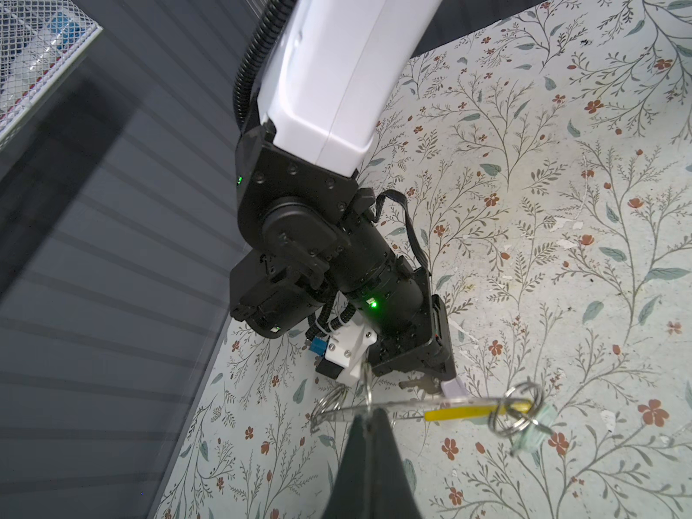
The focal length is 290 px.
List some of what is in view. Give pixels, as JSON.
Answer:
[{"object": "keyring", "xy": [517, 423]}]

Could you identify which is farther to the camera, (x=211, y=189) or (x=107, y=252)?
(x=211, y=189)

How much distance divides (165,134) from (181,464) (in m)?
0.515

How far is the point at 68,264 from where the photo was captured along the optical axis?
438 mm

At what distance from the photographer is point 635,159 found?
0.960ft

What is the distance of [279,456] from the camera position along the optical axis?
1.285 ft

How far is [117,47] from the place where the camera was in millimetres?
484

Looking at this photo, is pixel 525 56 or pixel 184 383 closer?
pixel 525 56

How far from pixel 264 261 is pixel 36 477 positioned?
466mm

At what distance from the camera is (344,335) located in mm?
281

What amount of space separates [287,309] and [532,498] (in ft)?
0.834

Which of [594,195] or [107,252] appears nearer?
[594,195]

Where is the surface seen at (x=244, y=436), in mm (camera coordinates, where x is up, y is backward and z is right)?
(-242, -439, -146)

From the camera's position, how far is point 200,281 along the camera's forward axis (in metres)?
0.579

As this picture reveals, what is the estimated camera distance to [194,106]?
1.886 feet

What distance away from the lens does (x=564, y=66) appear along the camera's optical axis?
39.2 centimetres

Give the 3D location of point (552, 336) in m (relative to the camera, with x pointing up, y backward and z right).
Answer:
(-0.071, -0.272, 0.204)

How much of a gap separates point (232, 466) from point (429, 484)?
0.291 m
